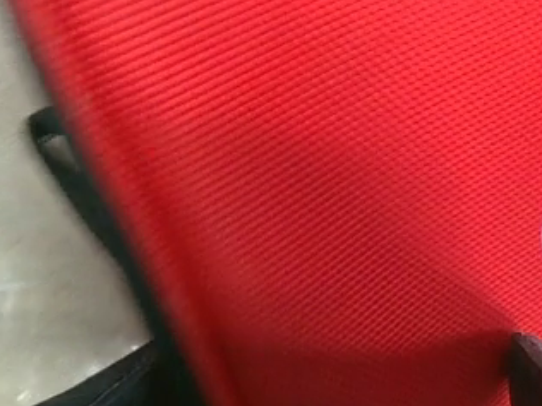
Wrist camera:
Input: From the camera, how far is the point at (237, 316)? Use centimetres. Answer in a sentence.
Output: In camera coordinates, the point at (237, 316) has a depth of 12.5 cm.
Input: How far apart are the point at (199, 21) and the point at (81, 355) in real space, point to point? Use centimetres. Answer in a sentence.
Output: The distance separating the point at (199, 21) and the point at (81, 355) is roughly 11.7 cm.
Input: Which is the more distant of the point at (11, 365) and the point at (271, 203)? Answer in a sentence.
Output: From the camera's viewpoint, the farther of the point at (11, 365) and the point at (271, 203) is the point at (11, 365).
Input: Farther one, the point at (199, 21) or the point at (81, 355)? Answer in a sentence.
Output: Of the point at (199, 21) and the point at (81, 355), the more distant from the viewpoint is the point at (81, 355).
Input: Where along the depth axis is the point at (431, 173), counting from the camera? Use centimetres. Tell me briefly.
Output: The point at (431, 173) is at a depth of 13.1 cm.
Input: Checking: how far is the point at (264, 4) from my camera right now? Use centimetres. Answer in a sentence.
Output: The distance between the lens and the point at (264, 4) is 12.2 cm.
